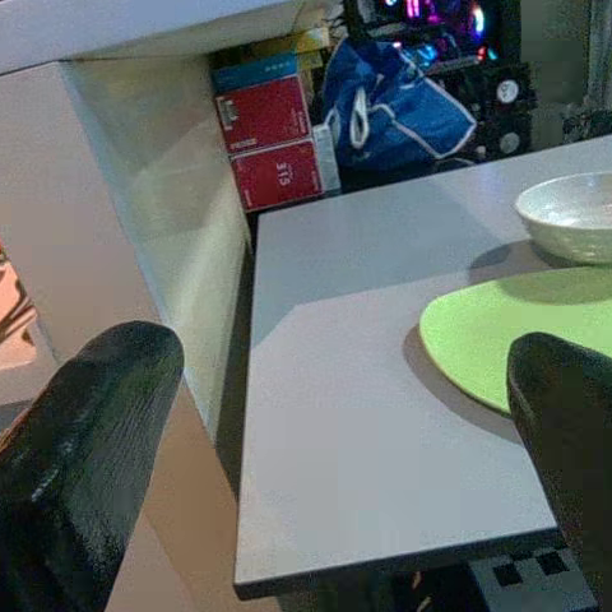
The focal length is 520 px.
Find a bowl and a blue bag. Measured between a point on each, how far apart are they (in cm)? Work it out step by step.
Bowl: pixel (598, 217), depth: about 53.5 cm
Blue bag: pixel (392, 120), depth: about 95.7 cm
Difference in the image plane: about 28.5 cm
Depth difference = 95.7 - 53.5 = 42.2 cm
Distance = sqrt(difference in the image plane^2 + depth difference^2) = sqrt(28.5^2 + 42.2^2) = 50.9 cm
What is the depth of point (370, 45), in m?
0.956
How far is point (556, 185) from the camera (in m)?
0.547
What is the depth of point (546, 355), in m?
0.091
